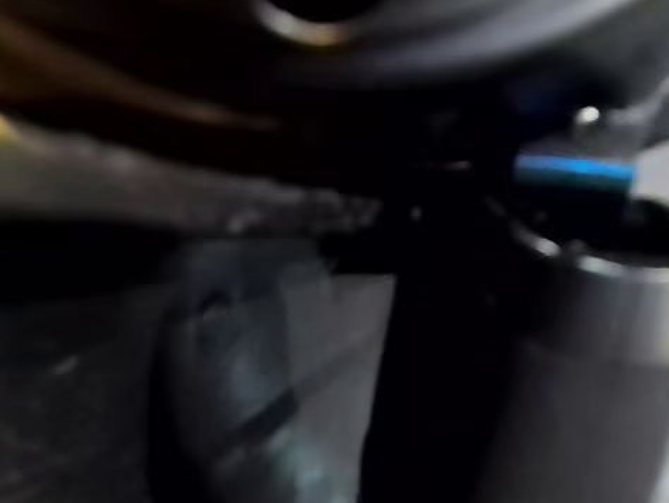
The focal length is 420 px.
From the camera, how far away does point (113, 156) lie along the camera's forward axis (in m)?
0.059

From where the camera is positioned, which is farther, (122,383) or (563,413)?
(122,383)

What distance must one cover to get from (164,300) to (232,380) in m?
0.018

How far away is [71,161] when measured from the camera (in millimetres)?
56

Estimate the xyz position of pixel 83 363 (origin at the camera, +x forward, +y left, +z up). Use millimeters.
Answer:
(57, 36, -16)

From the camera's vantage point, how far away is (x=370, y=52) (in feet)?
0.134

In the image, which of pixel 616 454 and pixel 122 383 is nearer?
pixel 616 454

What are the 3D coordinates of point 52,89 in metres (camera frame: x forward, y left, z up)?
(0.050, 0.034, 0.019)

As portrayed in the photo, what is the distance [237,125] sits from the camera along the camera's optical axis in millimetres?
50

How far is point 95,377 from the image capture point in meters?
0.058

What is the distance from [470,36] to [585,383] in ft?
0.103

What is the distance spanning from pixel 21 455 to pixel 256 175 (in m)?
0.049

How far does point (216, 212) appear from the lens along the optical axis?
6.5 cm

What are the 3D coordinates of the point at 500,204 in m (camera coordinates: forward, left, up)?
(0.041, -0.016, 0.004)

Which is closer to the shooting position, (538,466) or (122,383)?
(538,466)

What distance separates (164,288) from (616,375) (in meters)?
0.056

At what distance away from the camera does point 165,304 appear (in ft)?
0.205

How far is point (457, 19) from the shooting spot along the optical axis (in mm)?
41

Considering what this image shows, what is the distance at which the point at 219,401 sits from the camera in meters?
0.066

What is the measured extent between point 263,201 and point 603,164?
0.144 ft

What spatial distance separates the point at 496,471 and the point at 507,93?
1.41 inches
